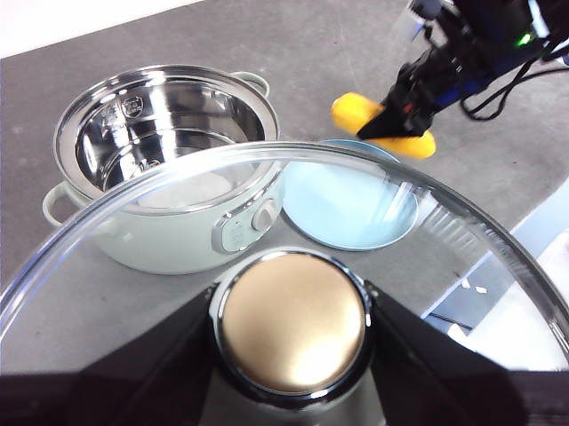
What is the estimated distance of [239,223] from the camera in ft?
1.396

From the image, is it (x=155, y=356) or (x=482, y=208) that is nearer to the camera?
(x=155, y=356)

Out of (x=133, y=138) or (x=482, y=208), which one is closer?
(x=133, y=138)

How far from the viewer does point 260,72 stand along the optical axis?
0.753 metres

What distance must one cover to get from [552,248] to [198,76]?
0.537 m

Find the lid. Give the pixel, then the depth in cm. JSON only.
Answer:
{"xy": [293, 223], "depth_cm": 54.5}

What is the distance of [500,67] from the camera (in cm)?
39.7

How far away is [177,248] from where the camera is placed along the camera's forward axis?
1.386ft

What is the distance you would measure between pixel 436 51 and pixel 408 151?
148mm

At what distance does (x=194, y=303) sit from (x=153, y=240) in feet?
1.043

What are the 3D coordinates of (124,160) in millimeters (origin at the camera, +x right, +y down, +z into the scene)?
(-215, -69, 523)

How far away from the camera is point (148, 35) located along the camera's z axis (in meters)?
0.803

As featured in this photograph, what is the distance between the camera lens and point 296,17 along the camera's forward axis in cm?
88.9

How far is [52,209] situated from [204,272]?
0.178m

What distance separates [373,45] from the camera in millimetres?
837

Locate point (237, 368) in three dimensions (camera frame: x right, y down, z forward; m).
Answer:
(-0.012, 0.035, 0.092)

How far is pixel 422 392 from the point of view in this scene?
83mm

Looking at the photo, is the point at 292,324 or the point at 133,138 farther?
the point at 133,138
